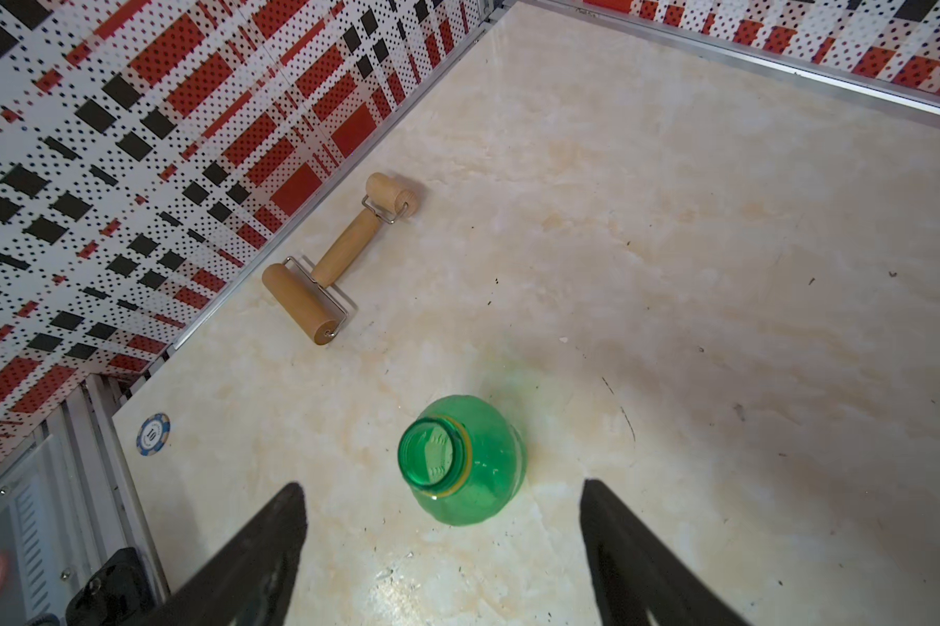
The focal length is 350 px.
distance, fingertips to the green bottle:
5.5 centimetres
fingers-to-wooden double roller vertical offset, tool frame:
Up by 2.1 centimetres
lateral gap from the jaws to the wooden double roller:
Left by 5.9 centimetres
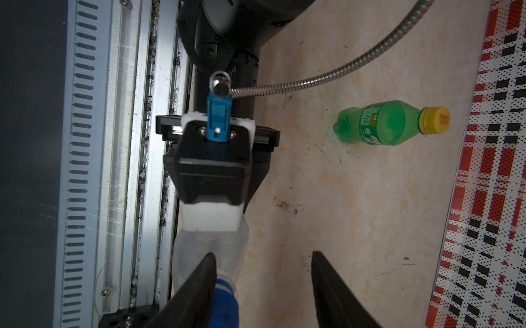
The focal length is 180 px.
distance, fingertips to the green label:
26.8 centimetres
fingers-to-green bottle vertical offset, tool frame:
Up by 1.6 centimetres
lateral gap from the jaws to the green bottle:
Right by 16.6 centimetres
